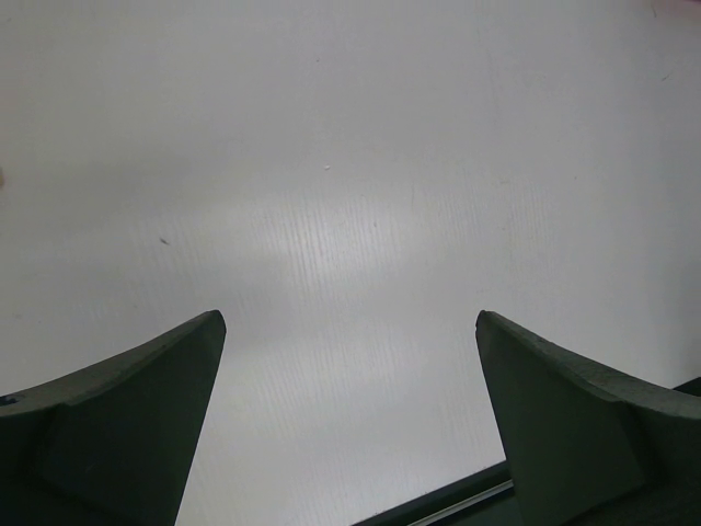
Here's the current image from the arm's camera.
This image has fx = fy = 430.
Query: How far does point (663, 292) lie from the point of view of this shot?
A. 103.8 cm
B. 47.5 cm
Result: B.
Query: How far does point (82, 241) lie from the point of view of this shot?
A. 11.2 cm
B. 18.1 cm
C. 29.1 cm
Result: C.
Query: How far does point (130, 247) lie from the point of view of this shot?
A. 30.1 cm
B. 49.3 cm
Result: A.
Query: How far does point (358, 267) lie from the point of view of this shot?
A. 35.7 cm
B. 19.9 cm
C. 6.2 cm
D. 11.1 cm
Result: A.
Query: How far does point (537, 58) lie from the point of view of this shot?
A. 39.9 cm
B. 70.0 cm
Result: A.
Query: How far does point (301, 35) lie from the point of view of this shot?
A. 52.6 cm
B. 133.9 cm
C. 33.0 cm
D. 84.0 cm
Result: C.
